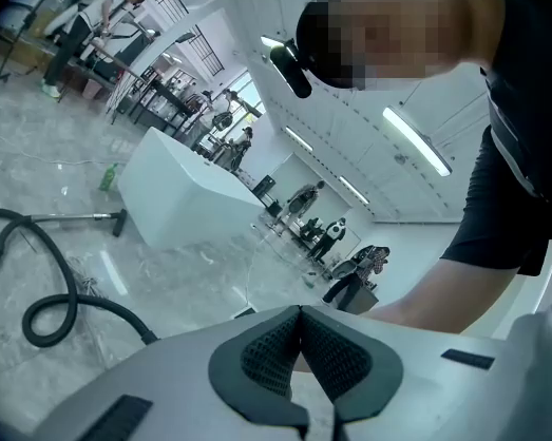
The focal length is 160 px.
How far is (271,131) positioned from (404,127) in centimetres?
458.5

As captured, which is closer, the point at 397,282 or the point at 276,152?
the point at 397,282

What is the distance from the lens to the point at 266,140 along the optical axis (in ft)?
17.435

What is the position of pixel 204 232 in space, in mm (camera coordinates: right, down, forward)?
(-649, 104, 1404)

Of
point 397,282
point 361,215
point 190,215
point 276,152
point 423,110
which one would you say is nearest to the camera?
point 190,215

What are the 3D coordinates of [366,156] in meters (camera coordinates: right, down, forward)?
(2.083, -1.540, 3.249)

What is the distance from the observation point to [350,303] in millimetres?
2468

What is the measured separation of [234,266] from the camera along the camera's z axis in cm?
164.2

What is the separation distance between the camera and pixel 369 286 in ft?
8.914

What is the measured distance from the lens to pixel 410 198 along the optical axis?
2931mm

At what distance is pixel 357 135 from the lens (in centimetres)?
293.8

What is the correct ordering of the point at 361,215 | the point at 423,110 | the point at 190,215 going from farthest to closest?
1. the point at 361,215
2. the point at 423,110
3. the point at 190,215

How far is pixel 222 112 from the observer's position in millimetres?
2970

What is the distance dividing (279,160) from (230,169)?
185.7 centimetres

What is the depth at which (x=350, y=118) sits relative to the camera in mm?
2438

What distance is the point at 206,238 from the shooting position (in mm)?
1532

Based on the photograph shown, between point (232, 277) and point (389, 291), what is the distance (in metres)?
2.770

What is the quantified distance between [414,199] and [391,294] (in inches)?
86.88

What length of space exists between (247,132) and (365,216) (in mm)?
4264

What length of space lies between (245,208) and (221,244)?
50.0cm

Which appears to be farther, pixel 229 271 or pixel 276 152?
pixel 276 152

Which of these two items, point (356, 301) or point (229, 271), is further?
point (356, 301)

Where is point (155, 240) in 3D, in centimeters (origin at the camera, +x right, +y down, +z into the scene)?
(-81.9, 12.2, 97.1)
